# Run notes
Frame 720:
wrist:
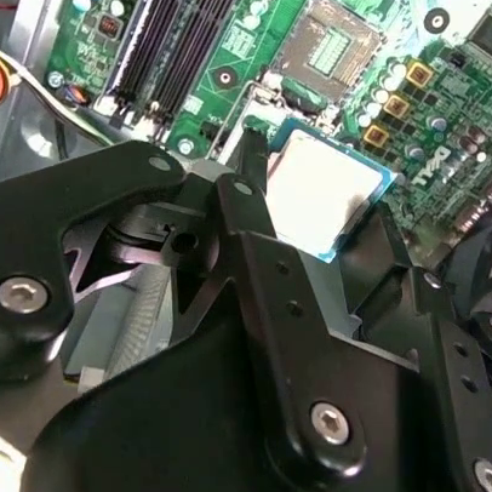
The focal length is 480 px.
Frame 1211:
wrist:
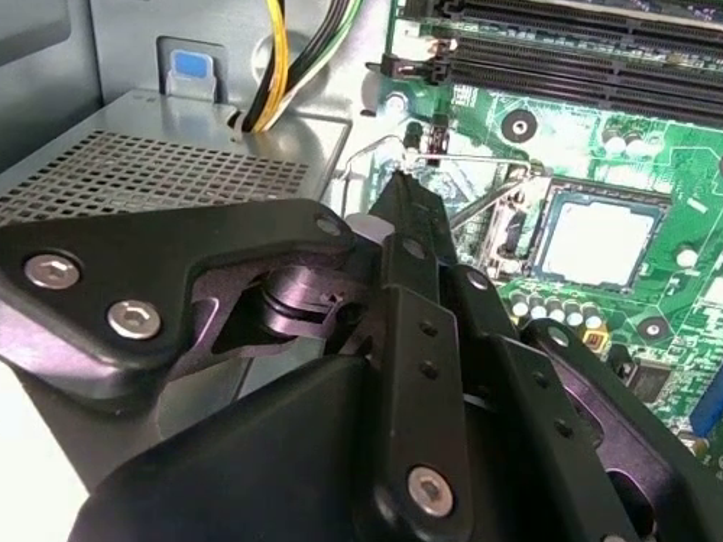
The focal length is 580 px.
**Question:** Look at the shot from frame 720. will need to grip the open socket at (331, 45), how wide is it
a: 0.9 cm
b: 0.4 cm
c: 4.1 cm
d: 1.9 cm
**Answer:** c

